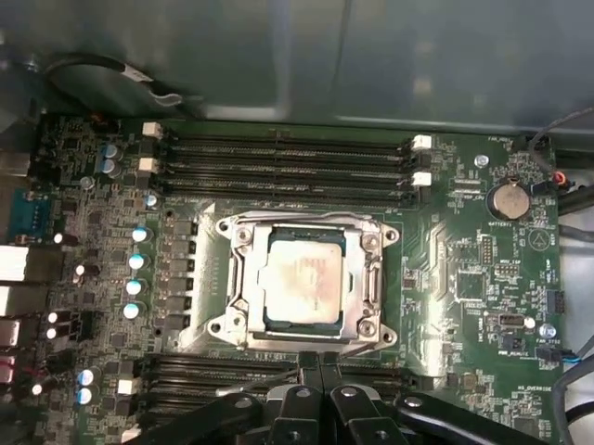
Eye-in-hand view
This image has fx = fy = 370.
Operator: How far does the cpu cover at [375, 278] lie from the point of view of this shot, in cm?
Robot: around 19.8 centimetres
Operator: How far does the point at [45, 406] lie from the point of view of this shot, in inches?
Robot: around 7.7 inches
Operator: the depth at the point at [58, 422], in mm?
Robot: around 195 millimetres
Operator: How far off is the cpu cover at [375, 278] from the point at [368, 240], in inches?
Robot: around 0.8 inches
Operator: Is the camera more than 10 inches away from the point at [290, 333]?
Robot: no
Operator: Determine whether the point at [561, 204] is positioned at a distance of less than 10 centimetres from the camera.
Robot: no
